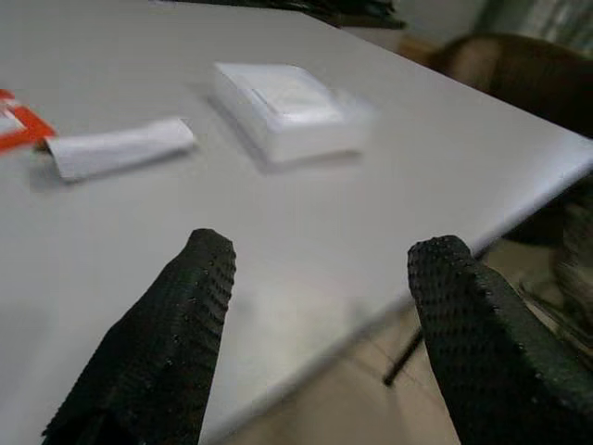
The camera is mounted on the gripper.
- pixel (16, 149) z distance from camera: 24.3cm
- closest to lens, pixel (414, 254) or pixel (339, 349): pixel (414, 254)
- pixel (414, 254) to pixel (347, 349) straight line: 9.9cm
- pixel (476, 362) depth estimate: 6.9cm
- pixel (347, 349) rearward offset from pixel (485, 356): 11.7cm
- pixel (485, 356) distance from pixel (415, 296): 3.5cm
